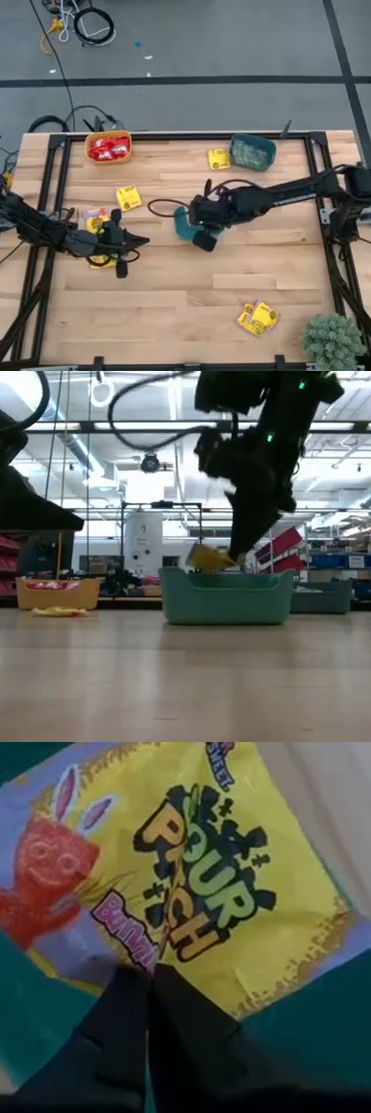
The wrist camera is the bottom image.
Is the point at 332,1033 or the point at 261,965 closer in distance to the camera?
the point at 261,965

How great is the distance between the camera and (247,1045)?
7.3 centimetres

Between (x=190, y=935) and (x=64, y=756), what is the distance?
47 millimetres

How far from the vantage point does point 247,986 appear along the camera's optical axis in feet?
0.378

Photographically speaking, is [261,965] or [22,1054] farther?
[22,1054]

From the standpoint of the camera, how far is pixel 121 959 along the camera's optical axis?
10.0cm

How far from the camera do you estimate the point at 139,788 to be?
4.02 inches

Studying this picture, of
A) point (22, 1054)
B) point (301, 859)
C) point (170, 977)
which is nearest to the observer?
point (170, 977)

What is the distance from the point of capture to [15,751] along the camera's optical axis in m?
0.171

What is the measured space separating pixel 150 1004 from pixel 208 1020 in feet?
0.041

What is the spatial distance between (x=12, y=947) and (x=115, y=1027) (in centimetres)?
11.0

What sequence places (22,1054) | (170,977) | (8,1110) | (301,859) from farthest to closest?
(22,1054) > (301,859) > (170,977) > (8,1110)

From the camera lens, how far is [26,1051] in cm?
17.3

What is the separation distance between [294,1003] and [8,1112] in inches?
6.76

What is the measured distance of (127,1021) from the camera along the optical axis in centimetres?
7.8

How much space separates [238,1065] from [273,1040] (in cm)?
13.3

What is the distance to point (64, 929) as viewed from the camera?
0.320 feet

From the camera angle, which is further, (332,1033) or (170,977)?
(332,1033)

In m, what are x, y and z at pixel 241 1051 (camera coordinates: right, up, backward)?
(0.007, -0.017, -0.071)

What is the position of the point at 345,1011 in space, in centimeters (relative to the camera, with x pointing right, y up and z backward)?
(5.9, -3.1, -20.3)

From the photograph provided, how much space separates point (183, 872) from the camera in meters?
0.109

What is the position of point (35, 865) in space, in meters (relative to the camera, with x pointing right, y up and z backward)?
(-0.030, 0.012, -0.095)
